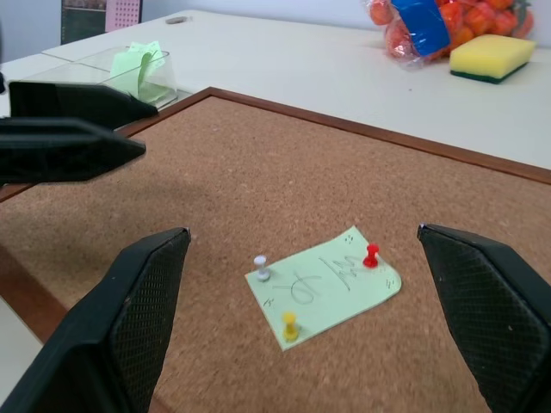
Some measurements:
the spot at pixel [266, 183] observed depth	26.2 cm
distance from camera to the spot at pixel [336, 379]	14.9 cm
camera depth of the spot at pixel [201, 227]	22.9 cm
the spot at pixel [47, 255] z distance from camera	21.8 cm
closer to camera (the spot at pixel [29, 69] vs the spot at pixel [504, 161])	the spot at pixel [504, 161]
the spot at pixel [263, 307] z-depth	17.8 cm
